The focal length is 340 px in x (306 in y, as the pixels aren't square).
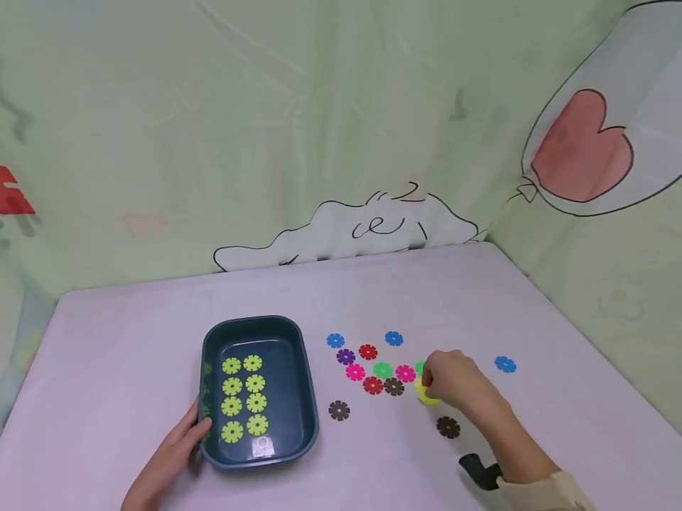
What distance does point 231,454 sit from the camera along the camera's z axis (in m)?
0.457

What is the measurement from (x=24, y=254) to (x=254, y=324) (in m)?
0.434

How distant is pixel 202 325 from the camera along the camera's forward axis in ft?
1.978

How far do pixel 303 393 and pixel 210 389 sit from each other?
0.149 metres

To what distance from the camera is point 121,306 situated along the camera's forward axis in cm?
61.8

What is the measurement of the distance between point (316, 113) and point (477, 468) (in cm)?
55.5

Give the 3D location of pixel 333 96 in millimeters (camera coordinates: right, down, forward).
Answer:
(-12, -247, 481)

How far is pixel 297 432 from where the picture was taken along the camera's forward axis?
49.6 cm

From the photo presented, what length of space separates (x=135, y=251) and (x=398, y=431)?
0.587 metres

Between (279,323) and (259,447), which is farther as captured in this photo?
(279,323)

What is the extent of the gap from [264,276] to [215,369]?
25.8 cm

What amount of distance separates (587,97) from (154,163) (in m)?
0.740

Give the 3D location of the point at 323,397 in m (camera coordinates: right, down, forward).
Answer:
(-0.030, 0.255, 0.553)

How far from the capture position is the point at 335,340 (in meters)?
0.633

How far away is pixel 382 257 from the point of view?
2.730 ft

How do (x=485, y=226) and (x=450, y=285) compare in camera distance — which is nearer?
(x=450, y=285)

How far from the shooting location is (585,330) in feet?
2.244

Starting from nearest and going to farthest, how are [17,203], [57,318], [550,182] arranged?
[17,203] < [57,318] < [550,182]

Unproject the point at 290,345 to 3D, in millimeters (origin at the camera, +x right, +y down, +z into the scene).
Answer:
(-89, 175, 592)

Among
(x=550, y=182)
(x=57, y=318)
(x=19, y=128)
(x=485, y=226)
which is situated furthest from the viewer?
(x=485, y=226)

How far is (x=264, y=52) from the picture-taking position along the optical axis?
1.345 feet

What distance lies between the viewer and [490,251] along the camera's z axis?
0.883 m

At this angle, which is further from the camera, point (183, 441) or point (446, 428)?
point (446, 428)
